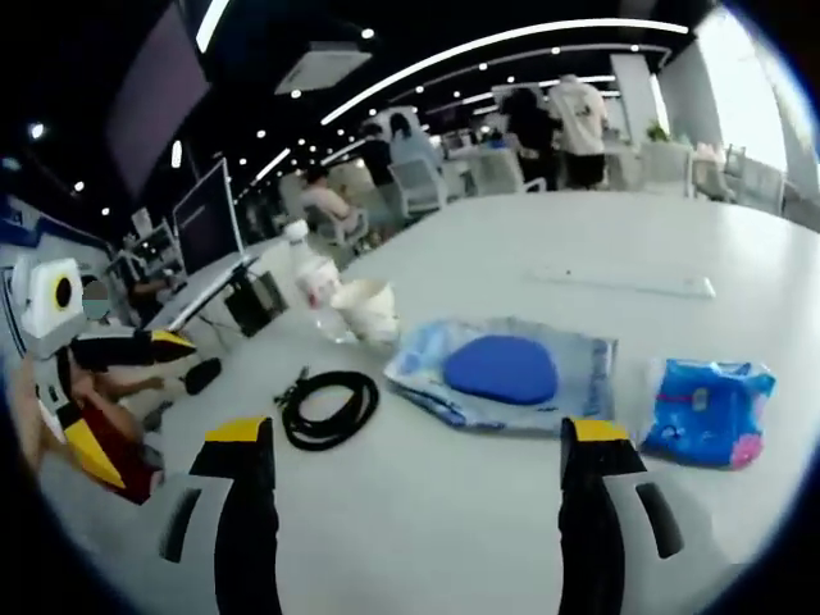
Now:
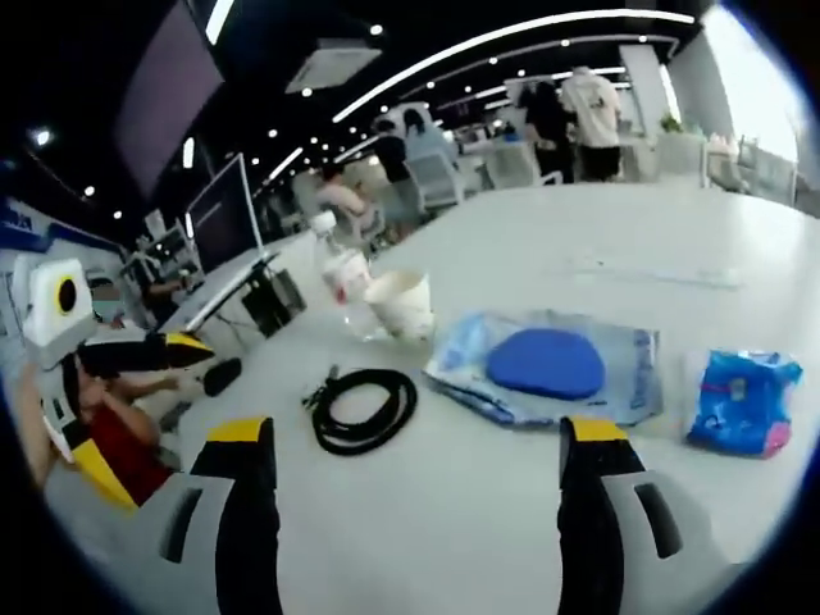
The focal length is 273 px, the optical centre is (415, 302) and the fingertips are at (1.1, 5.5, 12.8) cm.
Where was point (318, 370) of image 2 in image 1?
[291, 371]
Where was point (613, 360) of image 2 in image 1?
[567, 368]
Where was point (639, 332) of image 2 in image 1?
[597, 341]
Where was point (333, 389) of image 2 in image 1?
[302, 389]
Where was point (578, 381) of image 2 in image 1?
[530, 387]
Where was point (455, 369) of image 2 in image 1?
[413, 373]
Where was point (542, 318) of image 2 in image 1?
[502, 325]
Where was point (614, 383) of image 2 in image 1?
[567, 390]
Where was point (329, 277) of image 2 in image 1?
[302, 282]
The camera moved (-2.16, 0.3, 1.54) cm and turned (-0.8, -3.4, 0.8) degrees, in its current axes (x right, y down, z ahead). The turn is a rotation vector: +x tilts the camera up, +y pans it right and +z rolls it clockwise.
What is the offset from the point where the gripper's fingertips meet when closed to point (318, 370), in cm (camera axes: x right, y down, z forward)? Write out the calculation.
In image 1: (291, 371)
Lens distortion: small
Corrected for the turn = (291, 371) rotated by (0.8, 3.4, -0.8) degrees = (311, 367)
Disparity in x = 311 - 318 = -7 px, too small to triangulate
Depth ≈ 34.0 cm
Right of the camera ≈ -13.0 cm
Down from the camera ≈ 9.1 cm
From the fingertips = (right, down, depth) - fingertips = (-13.0, 9.1, 34.0) - (1.1, 5.5, 12.8) = (-14.1, 3.6, 21.2) cm
Between the fingers? no
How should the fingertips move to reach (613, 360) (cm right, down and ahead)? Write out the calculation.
In image 1: (567, 368)
Lens distortion: too large to triangulate
Depth ≈ 18.1 cm
Right of the camera ≈ 16.6 cm
Down from the camera ≈ 4.9 cm
From the fingertips = (right, down, depth) - fingertips = (16.6, 4.9, 18.1) - (1.1, 5.5, 12.8) = (15.5, -0.6, 5.3) cm
Between the fingers? no
